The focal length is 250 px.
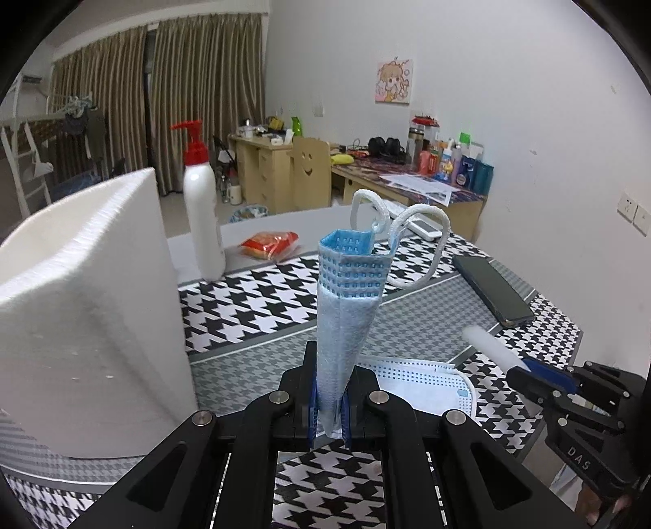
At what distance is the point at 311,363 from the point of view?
9.9cm

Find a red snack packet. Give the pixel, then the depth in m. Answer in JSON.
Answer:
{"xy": [271, 244], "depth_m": 0.343}

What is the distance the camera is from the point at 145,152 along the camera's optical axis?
7.898 ft

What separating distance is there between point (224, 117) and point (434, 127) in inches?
119.77

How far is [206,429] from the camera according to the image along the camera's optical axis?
0.06 m

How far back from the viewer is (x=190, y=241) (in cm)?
38.2

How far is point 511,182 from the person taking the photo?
2.666 feet

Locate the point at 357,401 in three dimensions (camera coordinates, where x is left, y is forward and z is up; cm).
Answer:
(-1.0, 7.9, -4.0)

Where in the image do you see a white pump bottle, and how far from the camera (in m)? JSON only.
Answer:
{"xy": [202, 204], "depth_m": 0.242}

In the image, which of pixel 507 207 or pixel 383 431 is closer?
pixel 383 431

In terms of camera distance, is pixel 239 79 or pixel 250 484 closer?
pixel 250 484

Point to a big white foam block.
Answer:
(90, 309)

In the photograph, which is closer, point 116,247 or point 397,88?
point 116,247

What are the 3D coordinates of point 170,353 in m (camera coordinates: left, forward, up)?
(0.108, 0.143, -0.047)

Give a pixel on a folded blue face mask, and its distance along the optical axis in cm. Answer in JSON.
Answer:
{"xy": [346, 301], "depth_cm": 6.4}

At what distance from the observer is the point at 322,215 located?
0.49 m

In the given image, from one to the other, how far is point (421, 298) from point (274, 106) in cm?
337.9

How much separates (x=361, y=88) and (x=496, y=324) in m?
1.78

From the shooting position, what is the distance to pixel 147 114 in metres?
2.14

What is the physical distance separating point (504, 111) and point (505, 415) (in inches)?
46.54

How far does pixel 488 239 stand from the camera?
1.00 m
